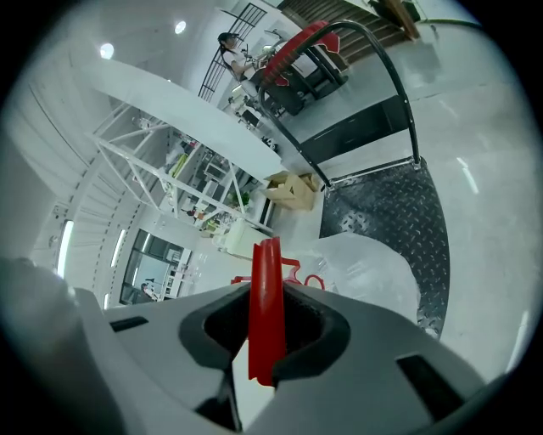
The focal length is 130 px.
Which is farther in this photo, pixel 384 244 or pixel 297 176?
pixel 297 176

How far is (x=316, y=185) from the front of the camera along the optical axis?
1.062 meters

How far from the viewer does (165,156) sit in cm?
125.3

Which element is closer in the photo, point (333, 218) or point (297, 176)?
point (333, 218)

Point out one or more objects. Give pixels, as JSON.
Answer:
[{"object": "water jug", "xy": [373, 272]}, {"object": "cart", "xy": [400, 212]}]

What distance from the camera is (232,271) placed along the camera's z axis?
70.94 inches

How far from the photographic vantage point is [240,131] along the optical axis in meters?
0.978

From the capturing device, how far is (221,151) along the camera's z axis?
1.015m

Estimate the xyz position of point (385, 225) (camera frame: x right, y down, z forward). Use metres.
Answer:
(0.503, 0.026, 0.443)

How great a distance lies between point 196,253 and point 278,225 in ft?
14.362

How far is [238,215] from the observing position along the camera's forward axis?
3.676ft

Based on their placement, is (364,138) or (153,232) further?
(153,232)

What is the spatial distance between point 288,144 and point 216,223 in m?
1.847

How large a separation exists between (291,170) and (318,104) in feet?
3.183

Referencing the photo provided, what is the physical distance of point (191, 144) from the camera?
1008 millimetres

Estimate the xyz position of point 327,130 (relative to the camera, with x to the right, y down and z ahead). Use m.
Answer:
(0.238, -0.367, 0.441)

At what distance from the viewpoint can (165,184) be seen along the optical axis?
961mm
